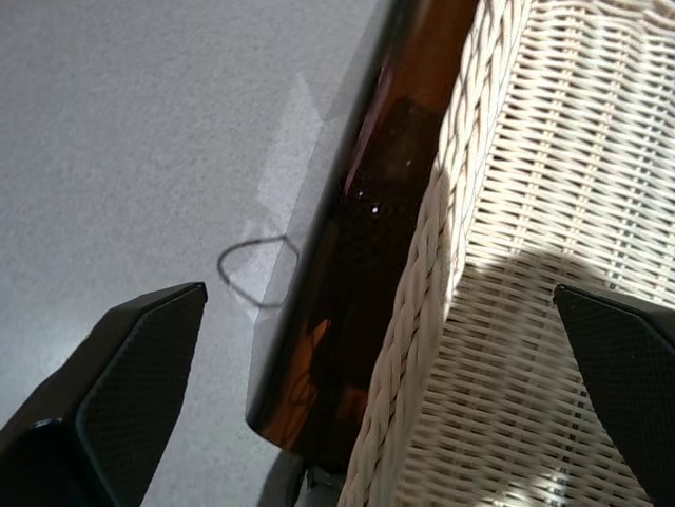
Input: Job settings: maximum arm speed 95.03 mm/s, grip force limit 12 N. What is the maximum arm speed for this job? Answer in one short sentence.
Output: The maximum arm speed is 95.03 mm/s.
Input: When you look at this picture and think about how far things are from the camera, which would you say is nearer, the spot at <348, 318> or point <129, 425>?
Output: point <129, 425>
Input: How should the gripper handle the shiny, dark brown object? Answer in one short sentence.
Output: Grip it gently but firmly, since its smooth, glossy surface may be slippery.
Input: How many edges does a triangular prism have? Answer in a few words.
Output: It has nine edges.
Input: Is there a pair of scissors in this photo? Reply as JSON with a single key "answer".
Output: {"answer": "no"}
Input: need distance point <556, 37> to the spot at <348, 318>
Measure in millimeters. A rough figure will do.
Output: 161 millimeters
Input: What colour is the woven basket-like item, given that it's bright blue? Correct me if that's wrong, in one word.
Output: Cream
